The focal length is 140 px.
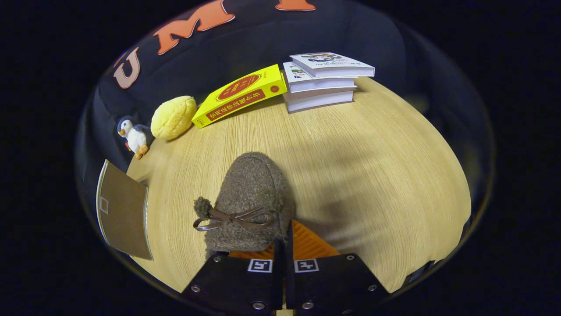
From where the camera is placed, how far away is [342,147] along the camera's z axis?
219 millimetres

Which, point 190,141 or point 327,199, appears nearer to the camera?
point 327,199

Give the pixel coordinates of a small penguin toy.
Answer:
(134, 136)

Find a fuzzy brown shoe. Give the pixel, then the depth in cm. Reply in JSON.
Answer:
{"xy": [252, 197], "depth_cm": 12.9}

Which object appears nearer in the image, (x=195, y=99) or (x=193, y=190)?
(x=193, y=190)

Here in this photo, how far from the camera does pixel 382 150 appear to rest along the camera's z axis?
0.657 feet

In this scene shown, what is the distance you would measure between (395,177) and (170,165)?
48.6cm

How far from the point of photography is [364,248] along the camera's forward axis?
129 mm

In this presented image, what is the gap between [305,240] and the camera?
0.100 m

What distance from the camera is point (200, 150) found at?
0.287 metres

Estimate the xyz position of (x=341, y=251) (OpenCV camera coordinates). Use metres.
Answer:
(0.069, 0.124, 0.135)

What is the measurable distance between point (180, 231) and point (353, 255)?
280mm

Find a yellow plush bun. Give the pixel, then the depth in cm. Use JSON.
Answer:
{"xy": [174, 117], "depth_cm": 29.5}

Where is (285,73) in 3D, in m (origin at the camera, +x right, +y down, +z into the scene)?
(0.002, -0.270, 0.310)

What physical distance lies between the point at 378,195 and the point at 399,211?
0.147 ft

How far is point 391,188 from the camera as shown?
0.165 m

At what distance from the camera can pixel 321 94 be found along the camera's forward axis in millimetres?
263

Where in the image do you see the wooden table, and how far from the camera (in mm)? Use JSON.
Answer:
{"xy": [372, 175], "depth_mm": 183}

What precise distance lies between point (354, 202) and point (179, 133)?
47.7 centimetres

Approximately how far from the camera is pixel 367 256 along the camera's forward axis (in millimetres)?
122

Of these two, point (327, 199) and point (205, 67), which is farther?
point (205, 67)

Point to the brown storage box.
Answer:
(122, 210)

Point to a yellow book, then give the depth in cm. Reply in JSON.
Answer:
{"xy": [240, 95], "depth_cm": 27.7}
